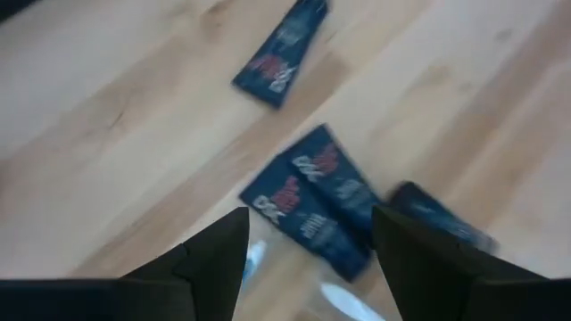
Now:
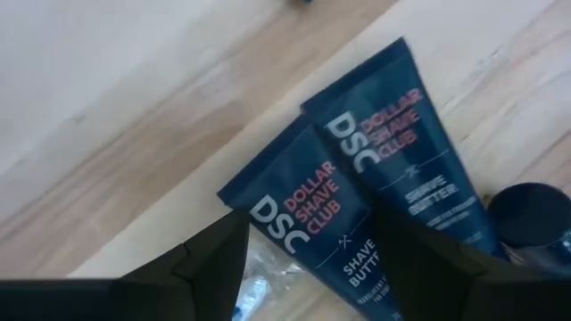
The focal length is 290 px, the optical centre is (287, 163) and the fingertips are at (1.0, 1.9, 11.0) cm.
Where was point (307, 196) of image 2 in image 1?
[282, 194]
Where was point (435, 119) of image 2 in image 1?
[343, 157]
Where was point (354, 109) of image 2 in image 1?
[304, 154]
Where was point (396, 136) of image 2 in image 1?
[328, 165]
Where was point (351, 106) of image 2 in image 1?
[305, 152]
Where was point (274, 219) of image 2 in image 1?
[266, 206]
